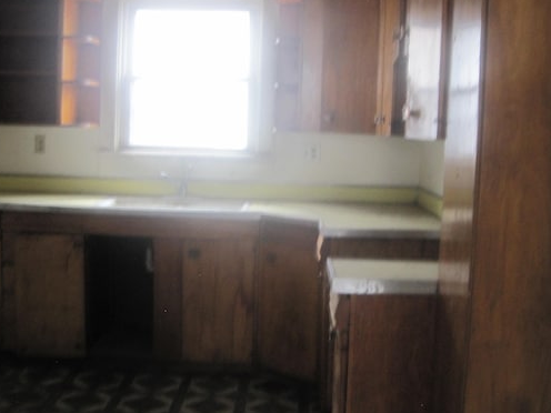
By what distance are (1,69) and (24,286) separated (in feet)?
4.14

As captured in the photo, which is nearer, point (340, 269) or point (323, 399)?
point (340, 269)

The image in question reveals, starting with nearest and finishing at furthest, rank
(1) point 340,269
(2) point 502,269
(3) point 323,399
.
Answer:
(2) point 502,269
(1) point 340,269
(3) point 323,399

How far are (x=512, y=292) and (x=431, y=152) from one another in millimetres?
1981

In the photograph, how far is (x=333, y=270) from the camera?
1.94 m

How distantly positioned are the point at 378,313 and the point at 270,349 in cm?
143

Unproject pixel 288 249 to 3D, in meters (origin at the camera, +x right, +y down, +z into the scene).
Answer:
(0.06, 0.20, 3.00)

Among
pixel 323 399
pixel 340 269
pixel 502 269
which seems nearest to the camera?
pixel 502 269

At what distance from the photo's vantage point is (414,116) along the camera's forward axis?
2.32 meters

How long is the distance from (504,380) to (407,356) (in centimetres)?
35

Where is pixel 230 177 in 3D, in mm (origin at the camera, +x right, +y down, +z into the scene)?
(-257, -169, 3636)

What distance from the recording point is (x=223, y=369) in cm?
319

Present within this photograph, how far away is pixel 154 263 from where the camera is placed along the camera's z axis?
3.13 meters

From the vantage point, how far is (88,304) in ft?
10.6

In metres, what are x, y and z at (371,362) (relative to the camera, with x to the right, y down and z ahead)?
(0.27, 0.43, 1.78)

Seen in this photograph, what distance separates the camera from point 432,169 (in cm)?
330

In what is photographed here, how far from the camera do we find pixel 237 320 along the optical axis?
10.3 ft

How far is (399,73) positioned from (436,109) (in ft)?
2.12

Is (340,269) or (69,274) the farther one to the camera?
(69,274)

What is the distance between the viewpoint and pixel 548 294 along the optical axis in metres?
1.45

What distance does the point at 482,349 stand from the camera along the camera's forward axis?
4.78 feet

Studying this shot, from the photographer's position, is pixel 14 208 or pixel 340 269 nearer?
pixel 340 269

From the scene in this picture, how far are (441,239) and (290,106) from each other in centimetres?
172
